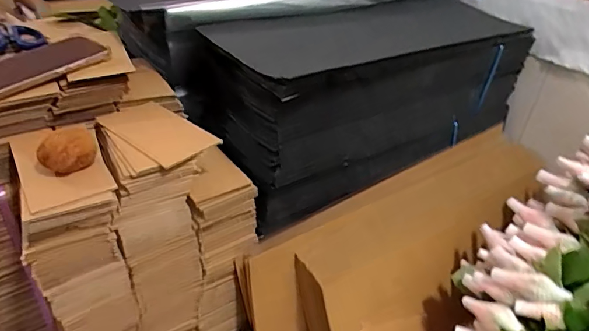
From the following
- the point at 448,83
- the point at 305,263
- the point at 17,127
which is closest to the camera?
the point at 17,127

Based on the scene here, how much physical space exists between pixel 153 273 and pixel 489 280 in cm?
42.3

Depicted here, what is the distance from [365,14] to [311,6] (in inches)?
4.17

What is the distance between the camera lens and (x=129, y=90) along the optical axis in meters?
0.590

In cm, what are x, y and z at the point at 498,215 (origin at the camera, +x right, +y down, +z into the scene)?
(37.5, 9.2, 76.3)

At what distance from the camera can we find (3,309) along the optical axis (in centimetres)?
59.5

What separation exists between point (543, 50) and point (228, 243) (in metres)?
0.671

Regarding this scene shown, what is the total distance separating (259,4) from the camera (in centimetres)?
65.6

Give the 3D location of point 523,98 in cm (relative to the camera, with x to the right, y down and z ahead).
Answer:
(46.3, -13.6, 83.4)

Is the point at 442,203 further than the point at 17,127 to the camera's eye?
Yes

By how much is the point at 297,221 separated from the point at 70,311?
30.6 centimetres

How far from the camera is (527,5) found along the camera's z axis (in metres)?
0.783

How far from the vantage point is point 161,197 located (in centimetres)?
49.0

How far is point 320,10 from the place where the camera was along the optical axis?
70.9 cm

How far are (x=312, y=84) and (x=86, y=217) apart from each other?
281 millimetres

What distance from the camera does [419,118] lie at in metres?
0.685

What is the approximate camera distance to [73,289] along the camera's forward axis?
474 millimetres

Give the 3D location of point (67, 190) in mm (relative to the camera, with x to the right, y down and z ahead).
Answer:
(-232, 26, 441)

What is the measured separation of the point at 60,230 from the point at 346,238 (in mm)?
383

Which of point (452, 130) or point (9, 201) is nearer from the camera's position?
point (9, 201)

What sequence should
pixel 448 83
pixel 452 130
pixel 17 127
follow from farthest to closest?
pixel 452 130 → pixel 448 83 → pixel 17 127

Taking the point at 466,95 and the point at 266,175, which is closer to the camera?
the point at 266,175

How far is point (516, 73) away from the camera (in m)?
0.814
